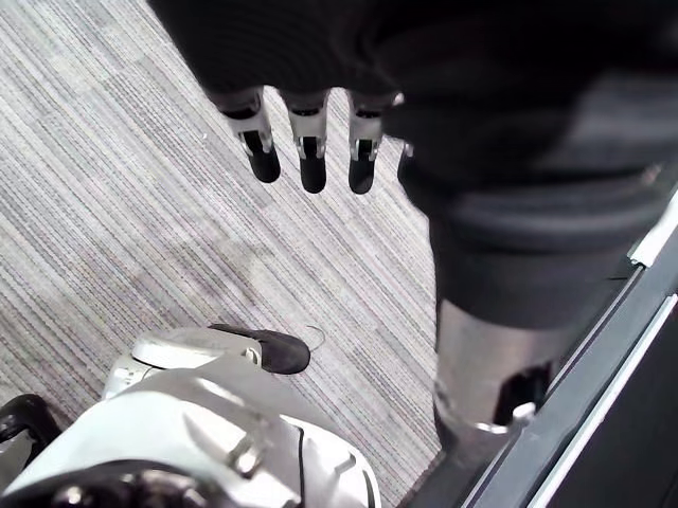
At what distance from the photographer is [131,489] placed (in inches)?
4.50

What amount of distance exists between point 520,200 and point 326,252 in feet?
1.765

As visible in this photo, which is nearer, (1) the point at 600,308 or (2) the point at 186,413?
(2) the point at 186,413

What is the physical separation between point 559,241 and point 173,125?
63.5 centimetres

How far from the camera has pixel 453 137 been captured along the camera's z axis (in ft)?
0.174

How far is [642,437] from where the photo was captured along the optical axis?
0.536 m

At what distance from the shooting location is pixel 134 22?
54.8 centimetres

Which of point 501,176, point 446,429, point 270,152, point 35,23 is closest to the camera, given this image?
point 501,176

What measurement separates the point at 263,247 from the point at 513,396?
20.38 inches

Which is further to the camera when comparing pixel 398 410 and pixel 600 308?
pixel 600 308

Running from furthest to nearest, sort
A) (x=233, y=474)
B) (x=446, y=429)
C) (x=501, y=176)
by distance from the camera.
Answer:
(x=233, y=474)
(x=446, y=429)
(x=501, y=176)

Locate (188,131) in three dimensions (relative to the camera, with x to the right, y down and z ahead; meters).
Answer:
(-0.274, -0.223, 0.550)

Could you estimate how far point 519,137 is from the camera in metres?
0.048

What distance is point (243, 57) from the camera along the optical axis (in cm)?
7.0

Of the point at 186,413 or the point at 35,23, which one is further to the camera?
the point at 35,23

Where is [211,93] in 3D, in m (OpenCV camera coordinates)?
(-0.040, -0.050, 0.095)

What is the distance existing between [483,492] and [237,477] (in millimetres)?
484

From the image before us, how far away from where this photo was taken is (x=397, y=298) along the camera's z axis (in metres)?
0.614

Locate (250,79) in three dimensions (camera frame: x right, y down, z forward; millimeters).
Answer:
(-23, -43, 77)

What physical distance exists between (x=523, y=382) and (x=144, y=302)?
555mm

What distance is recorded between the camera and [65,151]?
50.1cm

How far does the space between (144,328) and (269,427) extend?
1.439 feet

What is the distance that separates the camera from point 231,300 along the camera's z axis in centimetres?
53.2
